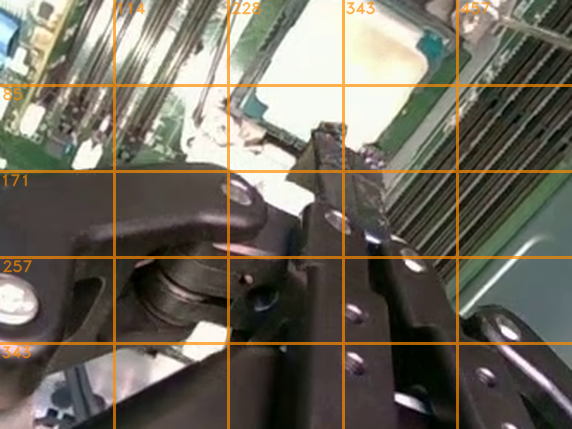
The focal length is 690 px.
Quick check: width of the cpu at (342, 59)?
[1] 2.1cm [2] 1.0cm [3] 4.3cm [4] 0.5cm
3
